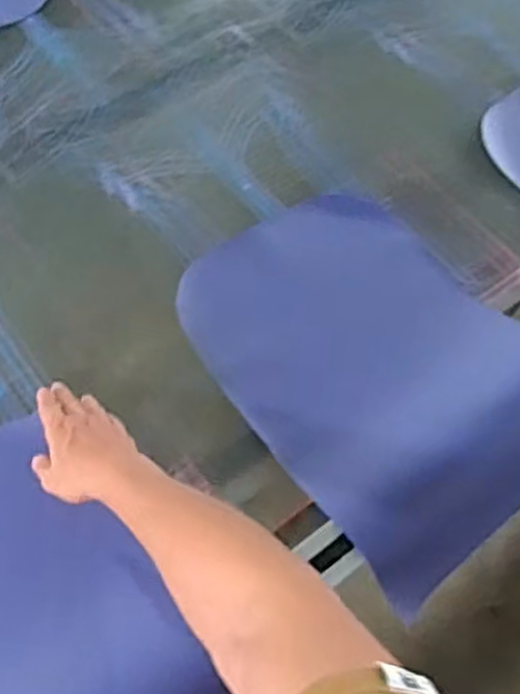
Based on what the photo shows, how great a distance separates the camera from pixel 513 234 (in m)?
1.039

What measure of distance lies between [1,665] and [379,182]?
746 mm

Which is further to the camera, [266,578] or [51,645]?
[51,645]

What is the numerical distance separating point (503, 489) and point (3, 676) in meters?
0.544

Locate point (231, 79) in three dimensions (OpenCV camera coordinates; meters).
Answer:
(-0.043, -0.394, 1.119)

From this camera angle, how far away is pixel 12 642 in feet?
2.244

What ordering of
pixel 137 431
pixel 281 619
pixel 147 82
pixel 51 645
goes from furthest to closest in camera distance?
pixel 147 82 → pixel 137 431 → pixel 51 645 → pixel 281 619

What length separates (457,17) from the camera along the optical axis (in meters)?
1.289

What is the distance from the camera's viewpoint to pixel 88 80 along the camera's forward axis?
108.9 centimetres

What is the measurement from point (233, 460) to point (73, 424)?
19.4 cm

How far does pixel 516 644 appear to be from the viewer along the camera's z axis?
162.9 centimetres

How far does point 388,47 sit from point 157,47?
354 mm

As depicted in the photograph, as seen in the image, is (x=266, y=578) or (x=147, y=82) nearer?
(x=266, y=578)

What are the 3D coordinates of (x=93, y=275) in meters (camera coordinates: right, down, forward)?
(-0.206, -0.088, 0.928)

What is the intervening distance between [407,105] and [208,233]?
1.233ft

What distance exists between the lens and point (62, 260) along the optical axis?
936mm

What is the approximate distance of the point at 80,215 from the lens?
38.07 inches

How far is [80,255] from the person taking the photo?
941 mm

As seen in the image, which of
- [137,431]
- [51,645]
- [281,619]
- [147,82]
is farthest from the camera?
[147,82]

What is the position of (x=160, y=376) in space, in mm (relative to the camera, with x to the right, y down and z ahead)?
(-118, 34, 888)

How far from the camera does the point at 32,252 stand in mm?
937

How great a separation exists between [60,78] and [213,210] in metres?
0.322
